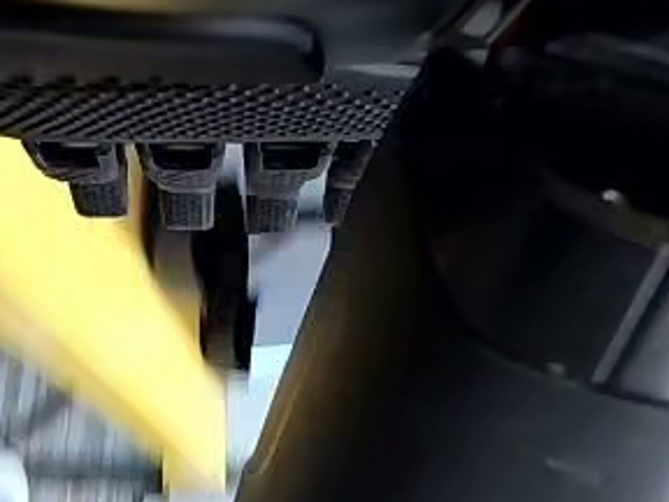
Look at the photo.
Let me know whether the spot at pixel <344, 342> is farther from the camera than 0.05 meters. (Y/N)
Y
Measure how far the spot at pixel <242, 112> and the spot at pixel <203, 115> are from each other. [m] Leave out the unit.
0.005
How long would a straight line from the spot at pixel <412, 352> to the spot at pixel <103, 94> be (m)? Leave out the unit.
0.044
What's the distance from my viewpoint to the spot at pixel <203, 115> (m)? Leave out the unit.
0.083
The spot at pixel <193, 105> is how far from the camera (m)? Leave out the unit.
0.078
